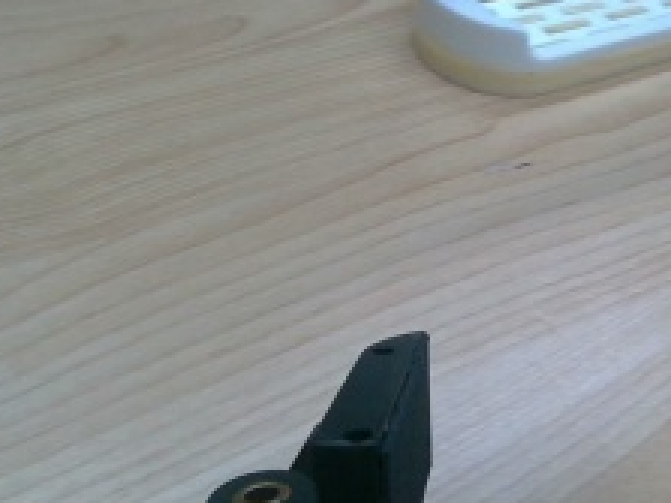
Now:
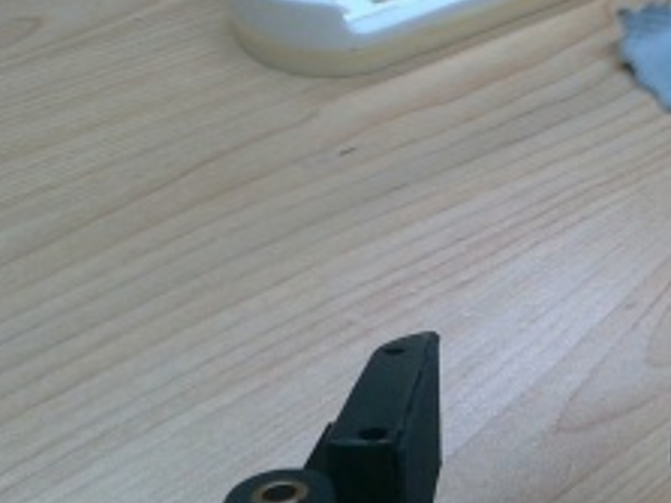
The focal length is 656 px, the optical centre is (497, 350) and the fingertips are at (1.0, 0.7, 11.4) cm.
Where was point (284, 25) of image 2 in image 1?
[468, 44]
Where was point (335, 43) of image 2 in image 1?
[513, 66]
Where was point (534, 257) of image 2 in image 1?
out of view
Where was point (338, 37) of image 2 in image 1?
[516, 60]
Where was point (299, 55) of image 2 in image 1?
[478, 73]
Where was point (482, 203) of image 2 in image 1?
[648, 224]
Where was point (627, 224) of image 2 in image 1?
out of view
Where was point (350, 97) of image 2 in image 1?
[523, 116]
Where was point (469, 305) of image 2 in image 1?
[643, 316]
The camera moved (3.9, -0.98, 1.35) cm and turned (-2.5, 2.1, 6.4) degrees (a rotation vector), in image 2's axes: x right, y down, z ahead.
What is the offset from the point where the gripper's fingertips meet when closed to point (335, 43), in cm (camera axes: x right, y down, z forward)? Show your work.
Same point in image 1: (513, 66)
Lens distortion: small
With the camera's turn undone = (513, 66) rotated by (2.5, -2.1, -6.4) degrees = (455, 33)
Parallax in x = 455 - 335 = 120 px
Pixels from centre = 455 - 497 = -42 px
Depth = (focal length * move right - pixels from centre * move ahead) / parallax = (656 * 3.9 - (-42) * 1.35) / 120 = (2558.4 - (-56.7)) / 120 = 2615.1 / 120 = 21.8 cm
Right of the camera = (x - centre x) * depth / focal length = (335 - 497) * 21.8 / 656 = -5.4 cm
Down from the camera = (y - centre y) * depth / focal length = (43 - 350) * 21.8 / 656 = -10.2 cm
Offset = (right, down, depth) - fingertips = (-5.4, -10.2, 21.8) - (1.0, 0.7, 11.4) = (-6.4, -10.9, 10.4) cm
If I closed now, would that point be between the fingertips? no
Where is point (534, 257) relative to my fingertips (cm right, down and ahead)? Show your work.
Same point in image 1: out of view, so can't triangulate
Estimated depth ≈ 18.0 cm
Right of the camera = (x - centre x) * depth / focal length = (534 - 497) * 18.0 / 656 = 1.0 cm
Down from the camera = (y - centre y) * depth / focal length = (257 - 350) * 18.0 / 656 = -2.6 cm
Offset = (right, down, depth) - fingertips = (1.0, -2.6, 18.0) - (1.0, 0.7, 11.4) = (0.0, -3.3, 6.6) cm
If I closed now, would that point be between the fingertips? no
